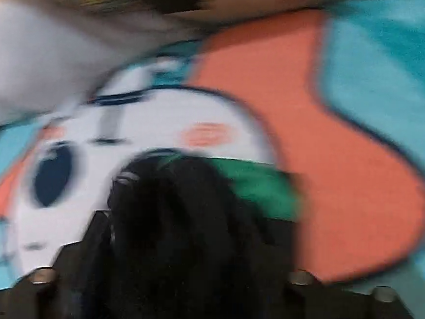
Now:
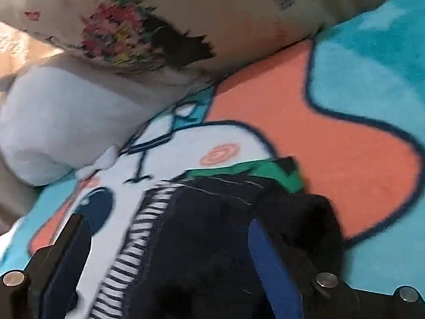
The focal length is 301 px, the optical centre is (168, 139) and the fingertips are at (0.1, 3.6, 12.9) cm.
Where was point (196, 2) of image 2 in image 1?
out of view
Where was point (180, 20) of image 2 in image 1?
out of view
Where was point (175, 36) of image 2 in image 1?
out of view
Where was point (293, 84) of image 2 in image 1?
[299, 66]
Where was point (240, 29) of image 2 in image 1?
out of view
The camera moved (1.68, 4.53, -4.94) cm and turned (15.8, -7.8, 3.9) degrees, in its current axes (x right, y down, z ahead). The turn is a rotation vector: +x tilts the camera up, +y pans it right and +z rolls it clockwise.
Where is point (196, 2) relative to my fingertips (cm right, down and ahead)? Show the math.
In image 1: out of view, so can't triangulate
Depth ≈ 27.5 cm
Right of the camera ≈ 2.8 cm
Down from the camera ≈ -13.6 cm
From the fingertips = (right, down, depth) - fingertips = (2.8, -13.6, 27.5) - (0.1, 3.6, 12.9) = (2.7, -17.2, 14.6) cm
If I closed now, would that point be between the fingertips? no
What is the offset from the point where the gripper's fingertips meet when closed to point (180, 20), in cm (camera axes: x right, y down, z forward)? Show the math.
In image 1: out of view, so can't triangulate
Depth ≈ 29.6 cm
Right of the camera ≈ 1.3 cm
Down from the camera ≈ -12.4 cm
From the fingertips = (right, down, depth) - fingertips = (1.3, -12.4, 29.6) - (0.1, 3.6, 12.9) = (1.2, -16.0, 16.7) cm
If I closed now, would that point be between the fingertips? no
